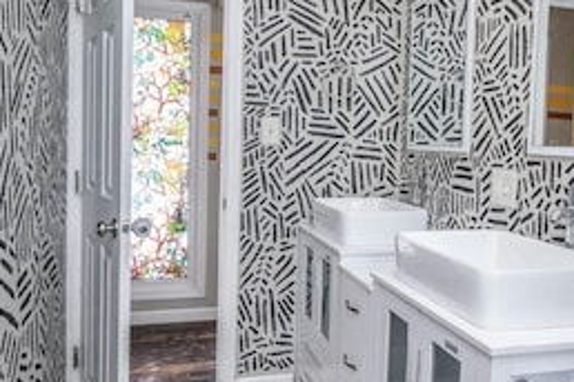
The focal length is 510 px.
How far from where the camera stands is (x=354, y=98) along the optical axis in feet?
8.23

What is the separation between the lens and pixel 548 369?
105 cm

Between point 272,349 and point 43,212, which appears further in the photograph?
point 272,349

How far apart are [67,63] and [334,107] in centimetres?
120

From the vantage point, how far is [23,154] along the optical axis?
1599mm

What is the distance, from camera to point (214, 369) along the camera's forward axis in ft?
9.16

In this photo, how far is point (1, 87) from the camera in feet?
4.52

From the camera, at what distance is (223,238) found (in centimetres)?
249

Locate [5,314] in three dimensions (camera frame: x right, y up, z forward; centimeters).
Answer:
(-76, -33, 144)

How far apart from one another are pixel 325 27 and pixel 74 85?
1.17 metres

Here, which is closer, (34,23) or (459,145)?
(34,23)

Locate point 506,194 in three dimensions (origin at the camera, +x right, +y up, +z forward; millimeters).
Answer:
(769, -11, 1747)

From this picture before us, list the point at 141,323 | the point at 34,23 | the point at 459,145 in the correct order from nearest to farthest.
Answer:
the point at 34,23 → the point at 459,145 → the point at 141,323

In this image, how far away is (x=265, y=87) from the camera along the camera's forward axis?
95.6 inches

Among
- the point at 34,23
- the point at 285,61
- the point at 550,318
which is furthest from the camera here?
the point at 285,61

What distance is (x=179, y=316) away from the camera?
351 centimetres

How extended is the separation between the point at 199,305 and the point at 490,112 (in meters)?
2.45

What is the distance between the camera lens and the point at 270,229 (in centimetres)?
252

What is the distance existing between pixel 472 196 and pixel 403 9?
1.10m

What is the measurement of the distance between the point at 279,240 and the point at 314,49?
3.10 feet

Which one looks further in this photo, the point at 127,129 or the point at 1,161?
the point at 127,129

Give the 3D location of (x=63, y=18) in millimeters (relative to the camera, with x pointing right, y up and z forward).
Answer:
(-912, 712, 2158)

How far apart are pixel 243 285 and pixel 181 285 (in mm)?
1203
